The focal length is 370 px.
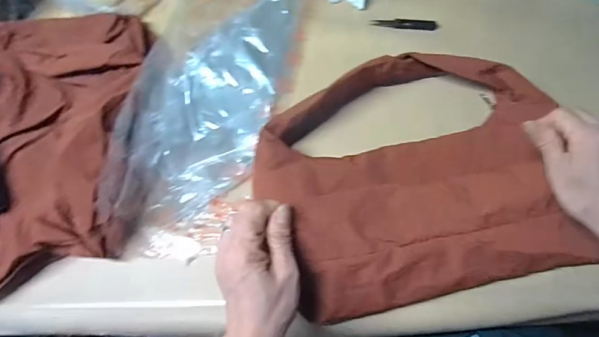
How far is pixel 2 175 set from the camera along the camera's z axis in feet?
1.686

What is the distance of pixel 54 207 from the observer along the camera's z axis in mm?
462

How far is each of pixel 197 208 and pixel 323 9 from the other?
38.0 centimetres

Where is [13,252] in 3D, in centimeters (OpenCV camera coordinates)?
(-30.3, 8.8, 45.1)

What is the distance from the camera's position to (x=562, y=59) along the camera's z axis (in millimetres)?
511

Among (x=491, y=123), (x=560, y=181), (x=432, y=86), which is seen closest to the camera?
(x=560, y=181)

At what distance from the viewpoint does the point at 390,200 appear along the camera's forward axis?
35.2 centimetres

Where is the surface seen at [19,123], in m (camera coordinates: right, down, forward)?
(-0.372, -0.063, 0.548)

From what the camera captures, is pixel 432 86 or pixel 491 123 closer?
pixel 491 123

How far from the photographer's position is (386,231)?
0.349 metres

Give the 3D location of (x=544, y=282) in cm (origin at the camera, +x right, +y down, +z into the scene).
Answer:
(30.6, 14.1, 44.5)

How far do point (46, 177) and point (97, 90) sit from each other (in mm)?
133

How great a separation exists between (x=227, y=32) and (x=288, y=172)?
27.6 centimetres

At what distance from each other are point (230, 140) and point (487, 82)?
348mm

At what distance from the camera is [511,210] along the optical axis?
34.4cm

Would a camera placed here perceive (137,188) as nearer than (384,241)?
No

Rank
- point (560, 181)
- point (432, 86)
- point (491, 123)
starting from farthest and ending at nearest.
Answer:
point (432, 86) → point (491, 123) → point (560, 181)

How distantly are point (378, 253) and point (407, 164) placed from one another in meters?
0.122

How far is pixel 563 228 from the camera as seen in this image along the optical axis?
33.5cm

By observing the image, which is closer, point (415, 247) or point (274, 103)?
point (415, 247)

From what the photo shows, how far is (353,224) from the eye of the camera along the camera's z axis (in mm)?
348

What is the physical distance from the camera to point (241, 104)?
1.728 ft

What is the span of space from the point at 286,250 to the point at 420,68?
303 millimetres
